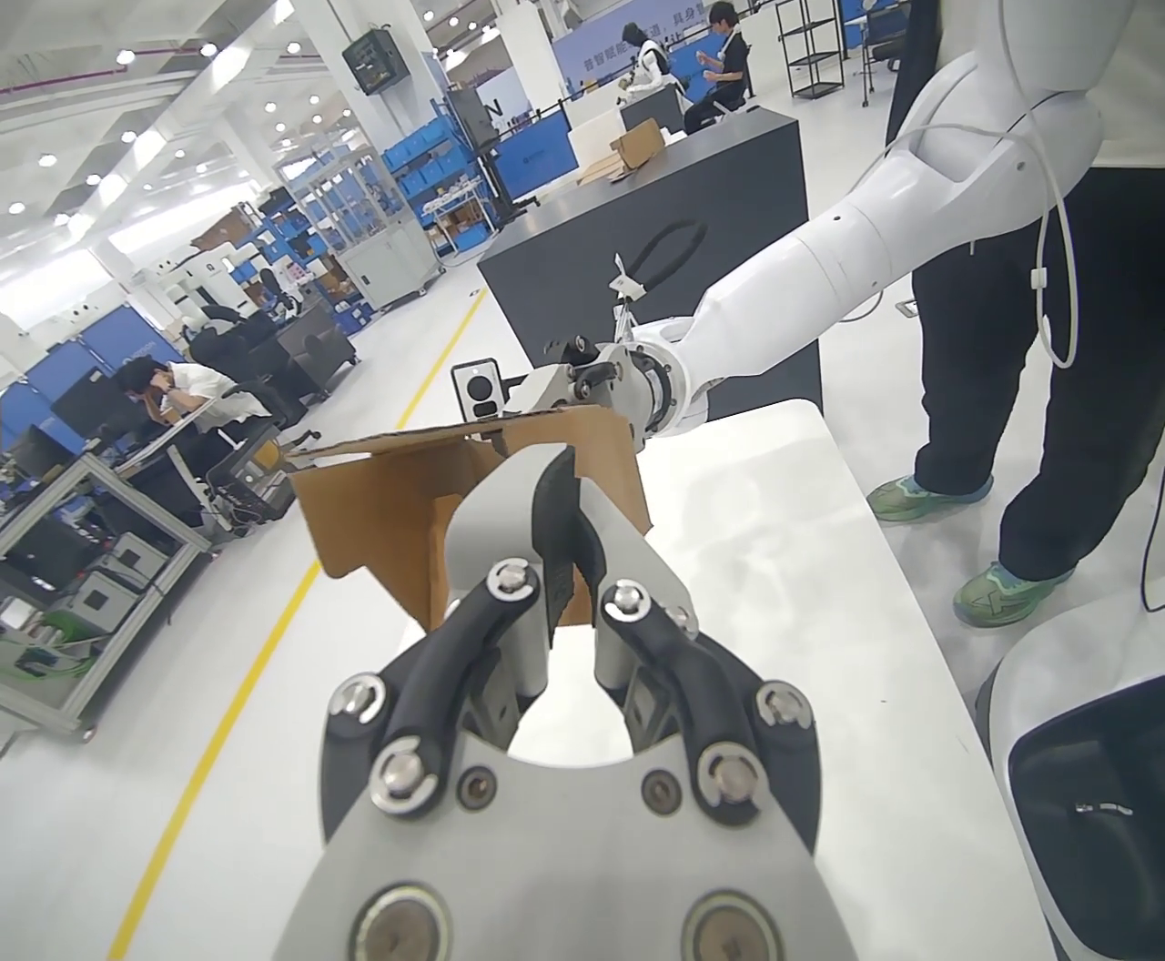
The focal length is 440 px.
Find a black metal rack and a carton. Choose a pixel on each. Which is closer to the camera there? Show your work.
Black metal rack: pixel (811, 25), depth ≈ 423.2 cm
Carton: pixel (378, 511), depth ≈ 16.3 cm
Compare the depths: 16.3 < 423.2
Closer: carton
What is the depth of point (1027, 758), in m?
0.52
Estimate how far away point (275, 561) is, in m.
2.28
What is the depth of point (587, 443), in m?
0.17
